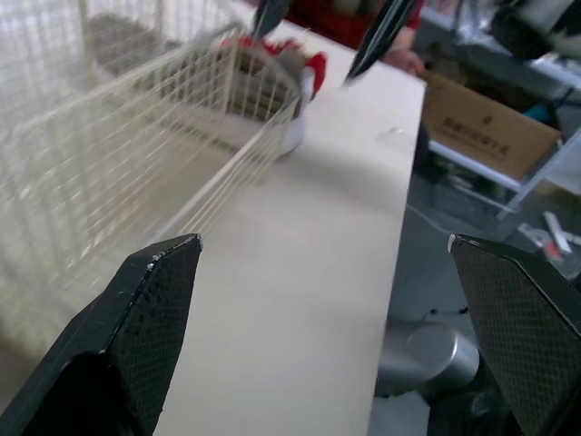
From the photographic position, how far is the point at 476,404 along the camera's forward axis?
1.168ft

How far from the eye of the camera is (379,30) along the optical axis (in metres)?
0.211

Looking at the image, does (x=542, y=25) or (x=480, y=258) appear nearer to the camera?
(x=480, y=258)

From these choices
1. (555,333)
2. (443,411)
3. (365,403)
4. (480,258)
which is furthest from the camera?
(443,411)

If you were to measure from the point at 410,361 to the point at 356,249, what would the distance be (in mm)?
181

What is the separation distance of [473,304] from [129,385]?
79mm

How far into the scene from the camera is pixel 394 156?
50.2 centimetres

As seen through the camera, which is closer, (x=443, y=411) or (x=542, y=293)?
(x=542, y=293)

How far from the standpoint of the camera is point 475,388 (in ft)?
1.265

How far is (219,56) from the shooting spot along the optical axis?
0.320 m

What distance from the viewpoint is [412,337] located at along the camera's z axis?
449 millimetres

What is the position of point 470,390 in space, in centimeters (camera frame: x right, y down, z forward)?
(19.5, 18.9, 38.6)

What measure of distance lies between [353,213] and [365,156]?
4.60 inches

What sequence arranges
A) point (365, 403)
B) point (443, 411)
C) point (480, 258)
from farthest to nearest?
point (443, 411) > point (365, 403) > point (480, 258)

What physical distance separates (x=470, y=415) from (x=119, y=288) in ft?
1.302

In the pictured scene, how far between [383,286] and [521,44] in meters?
0.243

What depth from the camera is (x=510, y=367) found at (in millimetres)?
73

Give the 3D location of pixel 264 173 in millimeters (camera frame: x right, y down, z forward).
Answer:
(-30, -48, 392)

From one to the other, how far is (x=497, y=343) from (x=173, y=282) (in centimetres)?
7.3

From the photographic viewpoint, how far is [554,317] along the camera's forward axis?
6.3 cm

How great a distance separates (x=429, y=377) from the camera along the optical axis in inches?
16.33

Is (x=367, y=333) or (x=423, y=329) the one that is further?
(x=423, y=329)

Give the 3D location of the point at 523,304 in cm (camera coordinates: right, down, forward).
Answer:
(4.6, 1.7, 7.0)
